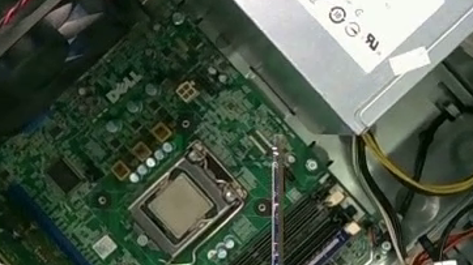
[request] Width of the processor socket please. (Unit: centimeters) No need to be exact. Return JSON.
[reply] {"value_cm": 7}
